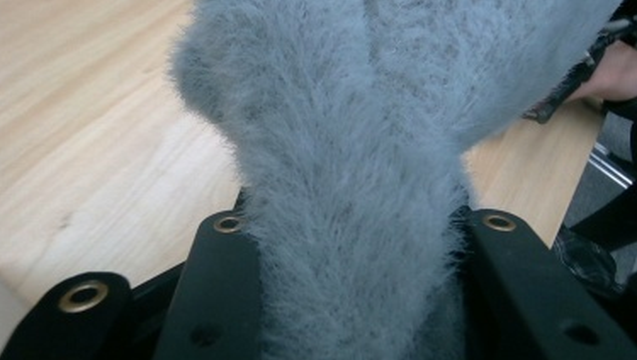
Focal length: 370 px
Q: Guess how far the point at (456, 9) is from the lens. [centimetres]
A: 7.7 cm.
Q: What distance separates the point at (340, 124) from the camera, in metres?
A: 0.071 m.
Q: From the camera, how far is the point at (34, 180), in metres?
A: 0.299 m.
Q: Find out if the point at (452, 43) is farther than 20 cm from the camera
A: No.
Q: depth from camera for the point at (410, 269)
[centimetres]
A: 7.0 cm.
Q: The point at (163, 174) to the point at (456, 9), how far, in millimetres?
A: 295 mm.
